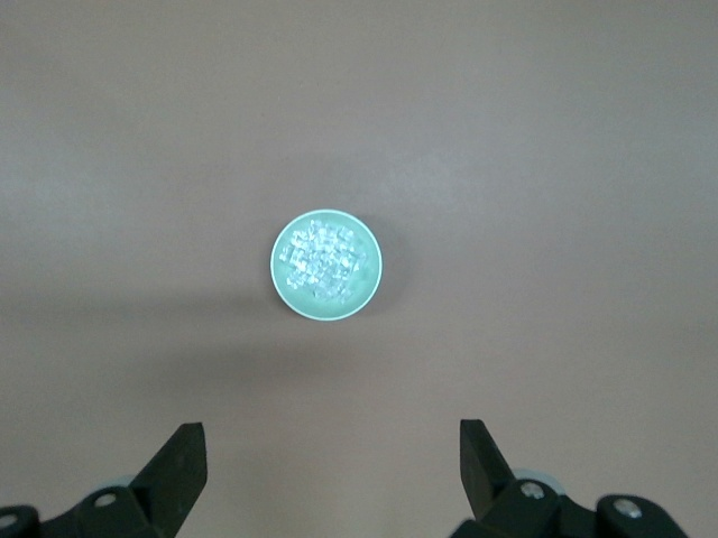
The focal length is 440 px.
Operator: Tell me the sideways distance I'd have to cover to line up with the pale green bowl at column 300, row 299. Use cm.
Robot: I'd say 6.4 centimetres left.
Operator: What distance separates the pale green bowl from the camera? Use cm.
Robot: It's 55.3 centimetres away.
